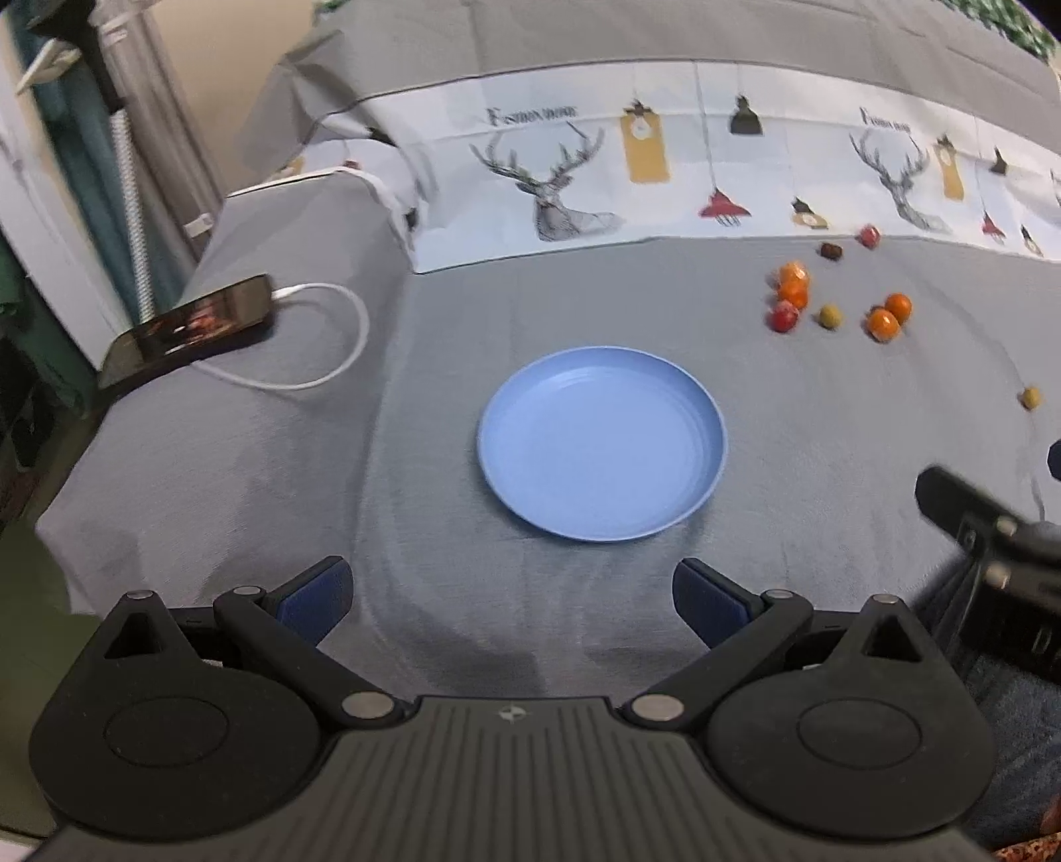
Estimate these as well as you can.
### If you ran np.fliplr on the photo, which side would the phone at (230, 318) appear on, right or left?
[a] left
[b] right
b

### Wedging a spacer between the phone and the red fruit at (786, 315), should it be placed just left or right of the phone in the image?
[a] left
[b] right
b

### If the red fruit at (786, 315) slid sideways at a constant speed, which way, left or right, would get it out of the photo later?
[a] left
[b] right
a

